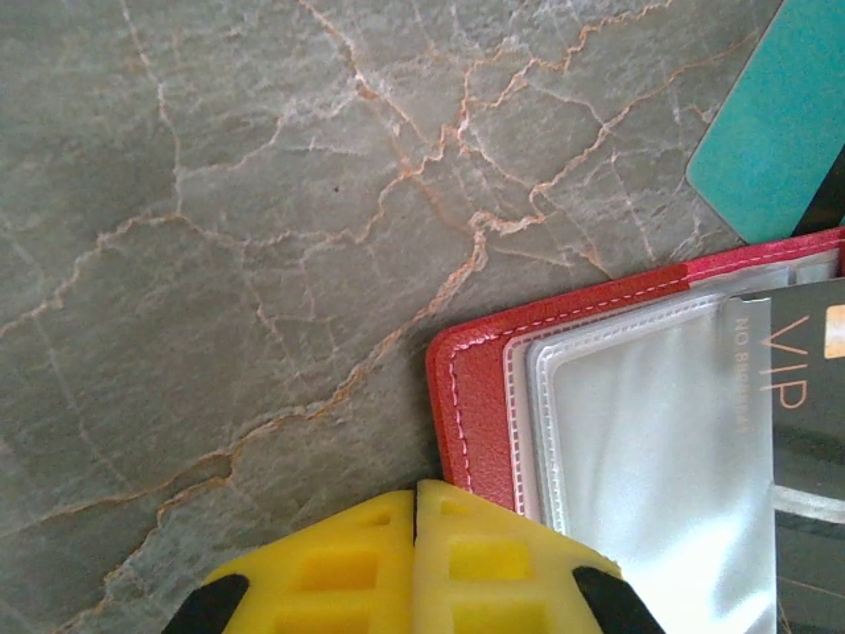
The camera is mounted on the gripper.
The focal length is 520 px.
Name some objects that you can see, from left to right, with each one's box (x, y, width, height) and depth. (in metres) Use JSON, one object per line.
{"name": "red leather card holder", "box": [426, 229, 419, 281], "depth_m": 0.084}
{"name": "teal card", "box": [687, 0, 158, 243], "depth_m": 0.108}
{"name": "black VIP card", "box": [746, 279, 99, 222], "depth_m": 0.105}

